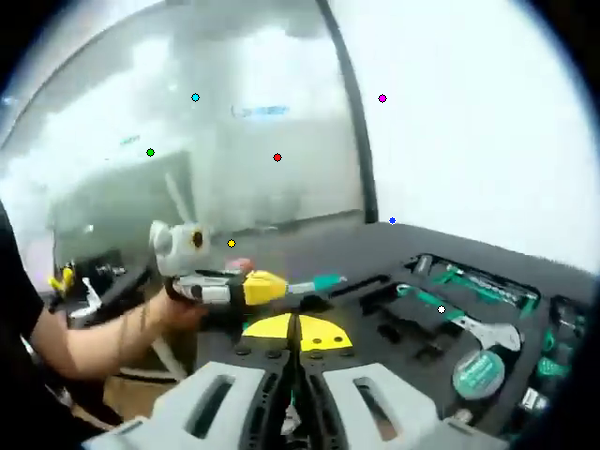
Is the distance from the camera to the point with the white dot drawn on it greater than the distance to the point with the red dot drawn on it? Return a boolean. False
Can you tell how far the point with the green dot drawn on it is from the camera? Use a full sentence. From where the picture was taken, the point with the green dot drawn on it is about 61.4 cm away.
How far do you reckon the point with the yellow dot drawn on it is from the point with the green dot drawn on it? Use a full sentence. The estimated distance from the point with the green dot drawn on it to the point with the yellow dot drawn on it is 53.2 cm.
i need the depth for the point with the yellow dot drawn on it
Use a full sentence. Looking through the camera, the point with the yellow dot drawn on it is about 78.4 cm away.
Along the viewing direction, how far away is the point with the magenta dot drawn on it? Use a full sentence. From where the picture was taken, the point with the magenta dot drawn on it is about 64.6 cm away.
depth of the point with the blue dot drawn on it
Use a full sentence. The point with the blue dot drawn on it sits 79.4 cm from the camera.
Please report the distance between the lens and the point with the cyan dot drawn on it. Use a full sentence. From the lens, the point with the cyan dot drawn on it is about 62.8 cm away.
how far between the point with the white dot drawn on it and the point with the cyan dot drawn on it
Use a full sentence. Taking depth into account, the point with the white dot drawn on it and the point with the cyan dot drawn on it are 99.1 cm apart.
